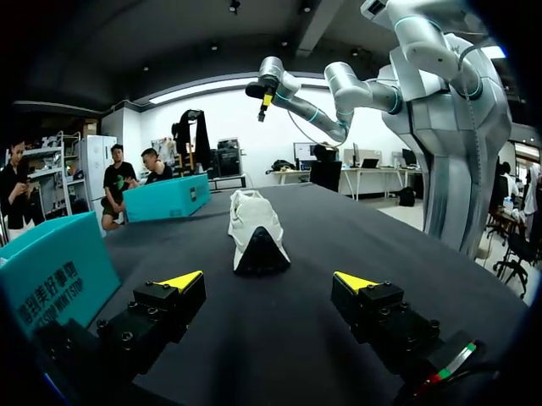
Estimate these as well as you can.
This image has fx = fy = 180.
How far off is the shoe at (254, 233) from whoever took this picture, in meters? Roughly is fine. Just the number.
0.25
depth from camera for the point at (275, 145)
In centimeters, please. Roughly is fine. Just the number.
327
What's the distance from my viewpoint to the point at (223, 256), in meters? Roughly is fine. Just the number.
0.33
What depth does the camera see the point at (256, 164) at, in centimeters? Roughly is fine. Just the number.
332
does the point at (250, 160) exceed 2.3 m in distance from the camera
Yes.
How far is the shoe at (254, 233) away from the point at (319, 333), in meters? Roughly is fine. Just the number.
0.16
